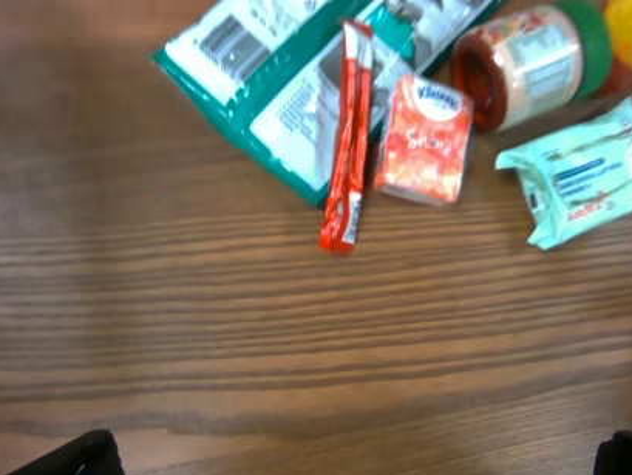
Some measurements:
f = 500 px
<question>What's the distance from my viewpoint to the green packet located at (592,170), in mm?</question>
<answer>About 347 millimeters</answer>
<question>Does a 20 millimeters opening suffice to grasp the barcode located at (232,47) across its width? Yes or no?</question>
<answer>No</answer>
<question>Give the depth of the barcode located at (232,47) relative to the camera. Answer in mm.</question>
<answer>About 317 millimeters</answer>
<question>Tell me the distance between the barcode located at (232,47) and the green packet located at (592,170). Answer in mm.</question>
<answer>About 255 millimeters</answer>
